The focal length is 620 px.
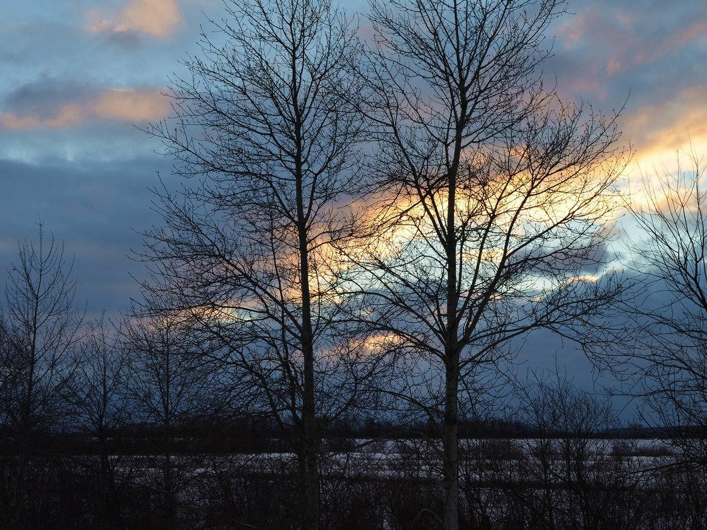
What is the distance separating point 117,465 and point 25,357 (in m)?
6.51

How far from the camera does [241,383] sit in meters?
10.3

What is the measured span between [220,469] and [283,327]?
653 centimetres

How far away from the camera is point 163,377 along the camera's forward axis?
21.4 meters

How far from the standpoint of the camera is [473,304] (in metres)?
8.75

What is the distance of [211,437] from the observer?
11161mm

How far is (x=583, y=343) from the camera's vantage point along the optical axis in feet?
28.3

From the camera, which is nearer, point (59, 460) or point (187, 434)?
point (187, 434)

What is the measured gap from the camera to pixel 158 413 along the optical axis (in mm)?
20704

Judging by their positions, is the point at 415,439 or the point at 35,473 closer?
the point at 415,439

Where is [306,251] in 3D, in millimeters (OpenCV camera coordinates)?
(-846, -240, 11190)

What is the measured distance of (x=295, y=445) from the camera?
10.9 meters

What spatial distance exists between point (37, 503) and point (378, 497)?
1265cm

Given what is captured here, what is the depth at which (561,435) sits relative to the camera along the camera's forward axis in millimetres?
19647

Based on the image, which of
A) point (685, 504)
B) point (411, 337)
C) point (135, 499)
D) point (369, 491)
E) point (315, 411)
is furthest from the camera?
point (135, 499)

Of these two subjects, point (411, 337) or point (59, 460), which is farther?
point (59, 460)

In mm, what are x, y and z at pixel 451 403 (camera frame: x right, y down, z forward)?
(1359, 1918, 8650)

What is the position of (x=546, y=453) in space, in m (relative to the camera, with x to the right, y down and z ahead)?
(5.93, 5.77, 19.26)

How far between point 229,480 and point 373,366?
6789mm

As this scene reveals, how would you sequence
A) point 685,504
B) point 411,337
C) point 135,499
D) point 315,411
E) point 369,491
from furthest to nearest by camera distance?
point 135,499
point 369,491
point 685,504
point 315,411
point 411,337

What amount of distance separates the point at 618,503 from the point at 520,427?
3.29 m

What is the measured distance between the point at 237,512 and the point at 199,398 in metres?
4.31

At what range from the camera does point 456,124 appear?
30.8 ft
